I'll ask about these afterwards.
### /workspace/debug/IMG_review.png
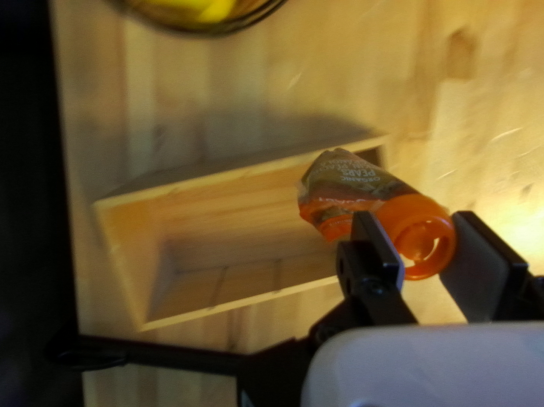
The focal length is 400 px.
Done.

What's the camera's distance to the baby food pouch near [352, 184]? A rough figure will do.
around 20 centimeters
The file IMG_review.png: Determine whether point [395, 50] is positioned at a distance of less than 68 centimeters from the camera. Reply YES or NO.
YES
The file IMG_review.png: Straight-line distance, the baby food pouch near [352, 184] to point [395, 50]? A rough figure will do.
around 25 centimeters
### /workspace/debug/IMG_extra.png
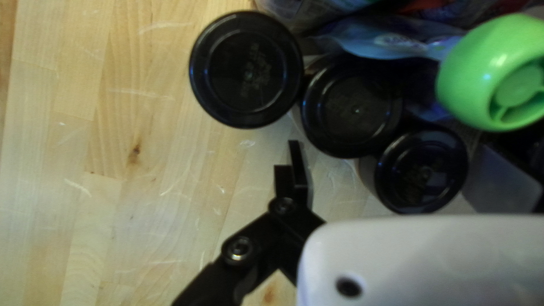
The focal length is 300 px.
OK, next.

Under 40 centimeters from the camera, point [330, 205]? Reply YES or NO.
YES
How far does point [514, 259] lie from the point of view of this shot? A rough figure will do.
around 7 centimeters
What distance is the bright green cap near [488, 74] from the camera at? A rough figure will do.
around 8 centimeters
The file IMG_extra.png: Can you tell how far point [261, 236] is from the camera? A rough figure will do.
around 11 centimeters
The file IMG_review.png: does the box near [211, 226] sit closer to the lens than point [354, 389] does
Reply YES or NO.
NO
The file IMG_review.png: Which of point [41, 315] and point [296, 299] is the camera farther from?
point [41, 315]
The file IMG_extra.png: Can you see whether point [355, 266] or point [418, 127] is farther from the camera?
point [418, 127]
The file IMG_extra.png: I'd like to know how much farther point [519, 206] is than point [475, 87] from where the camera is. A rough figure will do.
around 4 centimeters
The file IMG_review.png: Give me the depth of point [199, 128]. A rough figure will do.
around 41 centimeters
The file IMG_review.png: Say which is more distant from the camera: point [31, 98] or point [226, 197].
point [31, 98]
